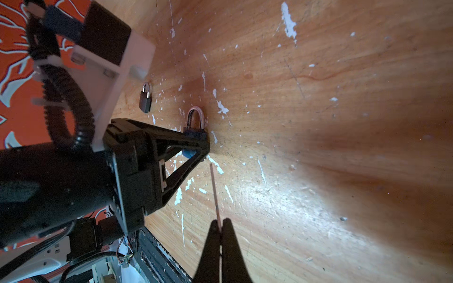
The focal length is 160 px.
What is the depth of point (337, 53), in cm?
10.2
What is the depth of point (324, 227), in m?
0.114
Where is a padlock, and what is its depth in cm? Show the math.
Location: (145, 93)
Endpoints: (144, 112), (147, 82)
Apparent span = √((147 − 144)² + (112 − 82)²) = 30 px
Physical span ≈ 5.3 cm
Distance = focal length × physical span / apparent span = 160 × 5.3 / 30 = 28.3 cm
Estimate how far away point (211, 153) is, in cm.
19.2
